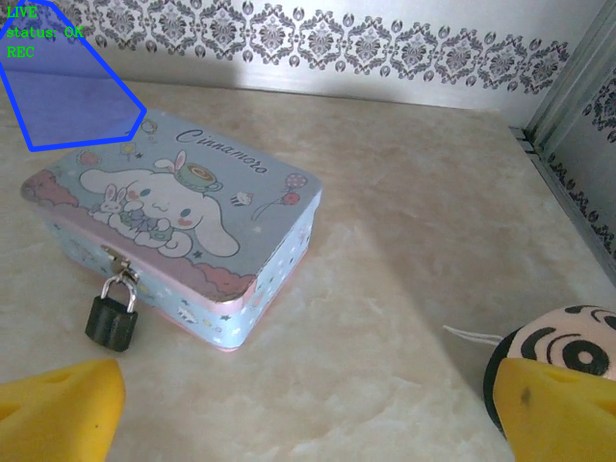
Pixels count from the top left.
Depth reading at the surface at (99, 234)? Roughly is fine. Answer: 23 centimeters
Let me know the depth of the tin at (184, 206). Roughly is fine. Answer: 26 centimeters
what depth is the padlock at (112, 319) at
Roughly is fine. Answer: 25 centimeters
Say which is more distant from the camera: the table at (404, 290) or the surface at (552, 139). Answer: the surface at (552, 139)
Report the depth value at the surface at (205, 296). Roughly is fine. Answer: 21 centimeters
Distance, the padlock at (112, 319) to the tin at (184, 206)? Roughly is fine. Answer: 9 centimeters
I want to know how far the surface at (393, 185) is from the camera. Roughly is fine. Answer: 41 centimeters
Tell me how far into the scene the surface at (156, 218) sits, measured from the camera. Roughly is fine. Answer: 25 centimeters
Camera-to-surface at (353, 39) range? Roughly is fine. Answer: 47 centimeters
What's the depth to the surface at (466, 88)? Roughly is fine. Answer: 52 centimeters
